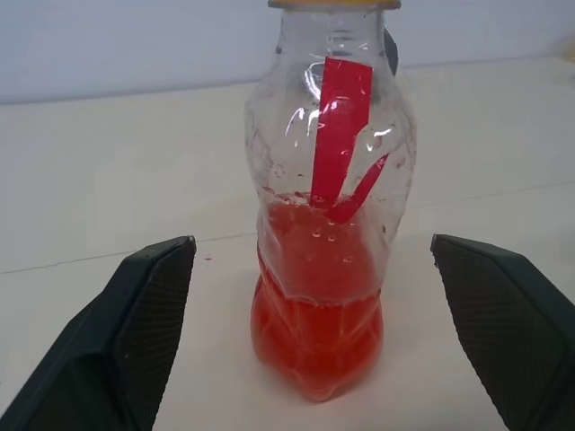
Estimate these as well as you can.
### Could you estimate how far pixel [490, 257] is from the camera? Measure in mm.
about 77 millimetres

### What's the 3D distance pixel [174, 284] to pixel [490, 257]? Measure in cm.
about 7.2 centimetres

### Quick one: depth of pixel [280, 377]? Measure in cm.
about 16.3 centimetres

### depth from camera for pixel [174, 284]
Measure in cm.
about 8.5 centimetres

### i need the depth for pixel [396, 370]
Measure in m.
about 0.163 metres

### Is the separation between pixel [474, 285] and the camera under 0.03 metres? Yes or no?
no

